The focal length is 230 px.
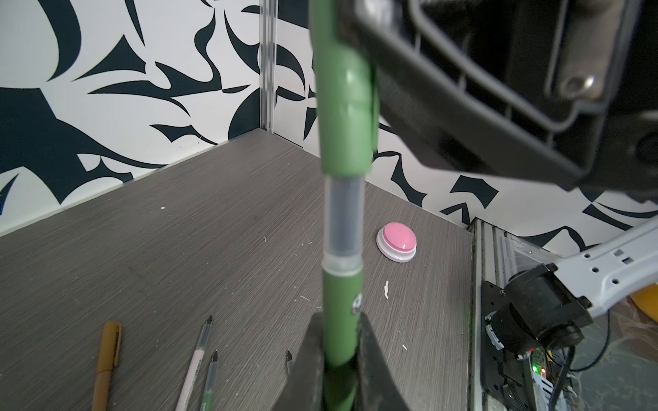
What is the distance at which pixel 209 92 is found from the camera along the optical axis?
1.990 feet

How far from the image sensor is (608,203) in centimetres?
49.6

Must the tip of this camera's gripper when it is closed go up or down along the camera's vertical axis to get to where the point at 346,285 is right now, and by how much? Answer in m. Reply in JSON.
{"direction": "up", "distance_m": 0.029}

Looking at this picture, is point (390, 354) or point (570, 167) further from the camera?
point (390, 354)

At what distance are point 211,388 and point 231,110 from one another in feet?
2.090

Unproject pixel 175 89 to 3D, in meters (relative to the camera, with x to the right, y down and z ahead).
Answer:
(-0.374, -0.231, 0.531)

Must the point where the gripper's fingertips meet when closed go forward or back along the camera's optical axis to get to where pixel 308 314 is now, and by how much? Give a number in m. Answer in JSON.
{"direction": "forward", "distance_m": 0.267}

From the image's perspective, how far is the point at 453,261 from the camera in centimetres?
50.6

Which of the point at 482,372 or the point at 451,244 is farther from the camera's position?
the point at 451,244

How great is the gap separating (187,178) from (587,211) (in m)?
0.914

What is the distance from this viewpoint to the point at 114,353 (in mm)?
277

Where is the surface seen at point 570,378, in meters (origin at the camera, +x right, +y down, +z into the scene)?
(0.370, 0.272, 0.365)

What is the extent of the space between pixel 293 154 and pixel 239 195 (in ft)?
0.764

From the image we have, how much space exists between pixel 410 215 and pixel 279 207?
33.1 cm

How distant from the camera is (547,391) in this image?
0.347 m

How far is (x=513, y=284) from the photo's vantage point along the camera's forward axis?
1.108ft

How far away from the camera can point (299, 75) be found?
696 mm

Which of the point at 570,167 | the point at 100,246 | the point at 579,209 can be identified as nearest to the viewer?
the point at 570,167

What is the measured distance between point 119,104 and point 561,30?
63.9 cm

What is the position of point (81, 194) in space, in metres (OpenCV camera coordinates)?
(-0.505, -0.003, 0.453)

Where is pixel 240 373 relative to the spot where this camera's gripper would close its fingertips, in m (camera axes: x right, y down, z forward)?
(-0.122, 0.160, 0.198)

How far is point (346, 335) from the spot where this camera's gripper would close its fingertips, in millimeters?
33

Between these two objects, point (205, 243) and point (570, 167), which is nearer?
point (570, 167)

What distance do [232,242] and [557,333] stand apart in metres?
0.506

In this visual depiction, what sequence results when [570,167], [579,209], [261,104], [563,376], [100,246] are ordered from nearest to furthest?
[570,167] → [563,376] → [100,246] → [579,209] → [261,104]

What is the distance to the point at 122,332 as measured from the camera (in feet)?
0.976

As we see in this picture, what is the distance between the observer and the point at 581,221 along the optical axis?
1.741 ft
